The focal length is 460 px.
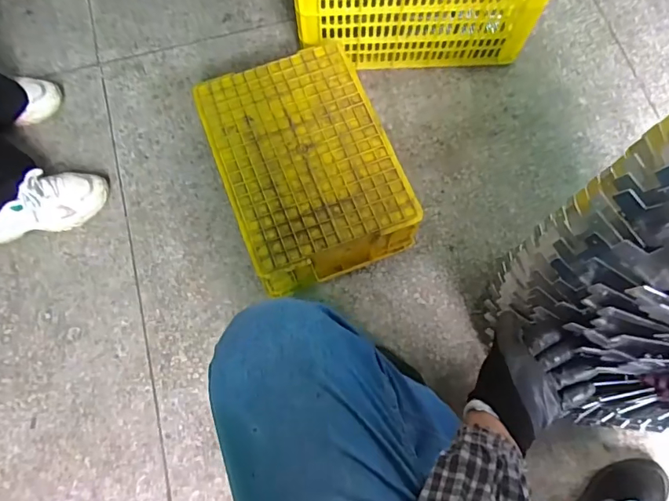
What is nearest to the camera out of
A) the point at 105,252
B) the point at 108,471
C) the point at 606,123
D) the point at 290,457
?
the point at 290,457

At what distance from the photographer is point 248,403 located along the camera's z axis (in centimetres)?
34.9

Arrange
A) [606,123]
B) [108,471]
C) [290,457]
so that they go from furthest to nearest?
[606,123], [108,471], [290,457]

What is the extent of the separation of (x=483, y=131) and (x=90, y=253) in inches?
29.97

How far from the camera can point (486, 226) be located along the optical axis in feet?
2.831

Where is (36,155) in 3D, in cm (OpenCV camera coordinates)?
(-52.8, -16.8, 81.4)

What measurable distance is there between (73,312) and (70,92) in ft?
1.342

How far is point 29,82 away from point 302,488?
0.843 meters

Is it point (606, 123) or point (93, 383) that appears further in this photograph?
point (606, 123)

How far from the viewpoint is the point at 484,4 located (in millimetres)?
781

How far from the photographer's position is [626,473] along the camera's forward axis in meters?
0.711

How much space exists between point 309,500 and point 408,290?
527 mm

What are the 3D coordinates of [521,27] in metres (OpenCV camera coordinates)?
(0.336, -0.402, 0.821)

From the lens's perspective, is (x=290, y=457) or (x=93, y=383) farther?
(x=93, y=383)

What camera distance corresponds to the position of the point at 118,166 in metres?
0.838

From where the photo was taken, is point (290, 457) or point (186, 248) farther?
point (186, 248)

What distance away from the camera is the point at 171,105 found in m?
0.874

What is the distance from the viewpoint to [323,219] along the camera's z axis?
28.32 inches

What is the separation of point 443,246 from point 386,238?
0.390ft

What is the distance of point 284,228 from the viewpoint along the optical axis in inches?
28.04

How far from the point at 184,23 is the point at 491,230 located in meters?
0.720

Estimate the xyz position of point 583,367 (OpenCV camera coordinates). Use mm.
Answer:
(285, 134, 525)

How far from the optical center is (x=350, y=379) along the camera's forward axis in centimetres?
37.6
